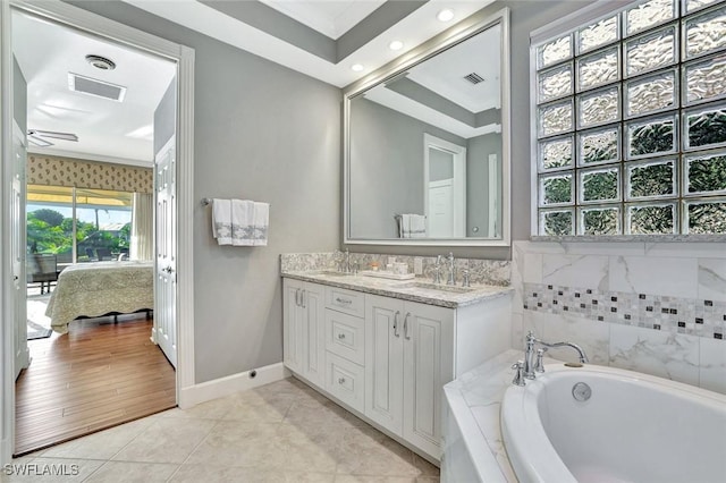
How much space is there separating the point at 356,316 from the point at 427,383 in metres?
0.59

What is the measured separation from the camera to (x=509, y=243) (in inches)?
77.3

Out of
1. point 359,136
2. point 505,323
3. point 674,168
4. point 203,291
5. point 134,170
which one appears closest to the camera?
point 674,168

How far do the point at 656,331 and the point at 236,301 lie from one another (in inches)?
98.2

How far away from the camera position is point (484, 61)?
209 centimetres

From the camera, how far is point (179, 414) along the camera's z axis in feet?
7.27

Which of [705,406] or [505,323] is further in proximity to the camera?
[505,323]

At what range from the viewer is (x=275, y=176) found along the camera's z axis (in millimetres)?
2730

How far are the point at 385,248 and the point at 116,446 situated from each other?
211 centimetres

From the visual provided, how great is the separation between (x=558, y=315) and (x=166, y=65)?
3.67m

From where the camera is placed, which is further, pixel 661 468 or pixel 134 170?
pixel 134 170

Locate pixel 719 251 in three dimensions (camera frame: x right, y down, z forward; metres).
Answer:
(1.42, 0.04, 1.33)

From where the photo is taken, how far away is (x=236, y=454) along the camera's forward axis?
1809 mm

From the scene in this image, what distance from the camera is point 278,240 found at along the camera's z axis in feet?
9.06

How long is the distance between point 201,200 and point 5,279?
1.06m

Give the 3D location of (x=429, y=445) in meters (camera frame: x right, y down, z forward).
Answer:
(0.33, 1.02, 1.67)

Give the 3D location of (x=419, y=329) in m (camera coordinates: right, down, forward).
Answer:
(0.29, 0.45, 1.71)

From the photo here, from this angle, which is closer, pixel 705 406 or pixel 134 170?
pixel 705 406

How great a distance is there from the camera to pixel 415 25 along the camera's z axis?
224 cm

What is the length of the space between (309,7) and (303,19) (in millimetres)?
92

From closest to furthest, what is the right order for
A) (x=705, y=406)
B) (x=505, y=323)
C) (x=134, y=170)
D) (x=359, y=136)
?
(x=705, y=406)
(x=505, y=323)
(x=359, y=136)
(x=134, y=170)

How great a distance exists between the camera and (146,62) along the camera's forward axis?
2.97 meters

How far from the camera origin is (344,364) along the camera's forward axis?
2.15 metres
